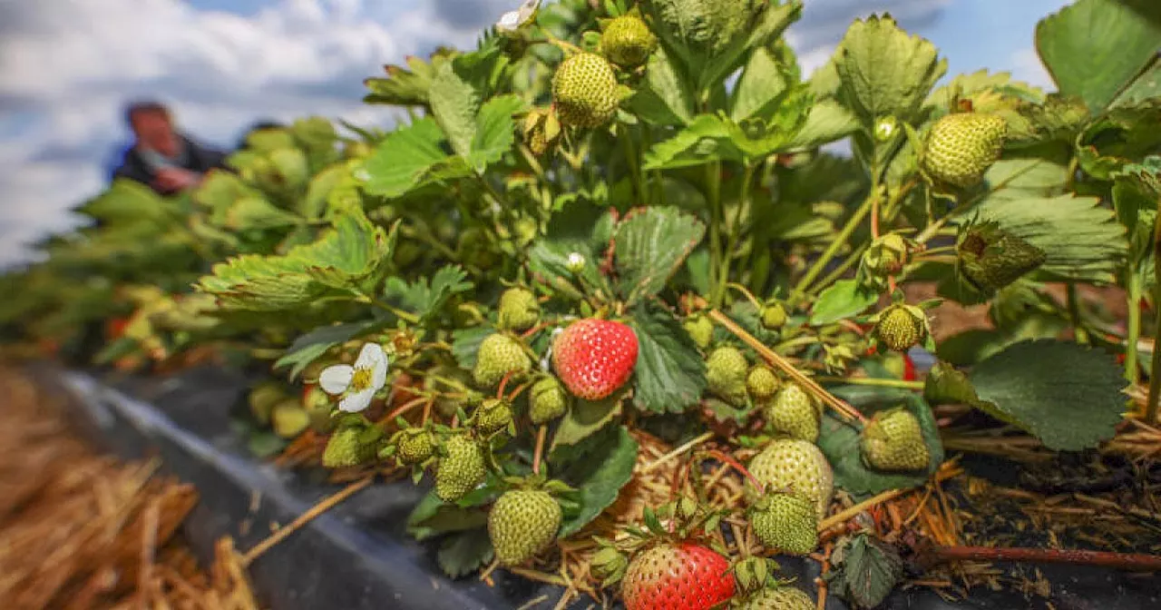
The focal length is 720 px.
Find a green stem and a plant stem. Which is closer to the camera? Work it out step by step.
Green stem: pixel (714, 219), depth ≈ 29.2 cm
Plant stem: pixel (788, 368), depth ≈ 26.0 cm
Compare the depths: 26.0 < 29.2
Closer to the camera: plant stem
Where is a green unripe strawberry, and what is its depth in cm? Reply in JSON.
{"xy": [995, 257], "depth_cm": 22.3}
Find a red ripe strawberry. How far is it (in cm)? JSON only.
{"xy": [595, 357], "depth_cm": 24.0}
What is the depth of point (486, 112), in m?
0.273
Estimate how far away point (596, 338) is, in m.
0.243
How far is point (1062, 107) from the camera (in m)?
0.247
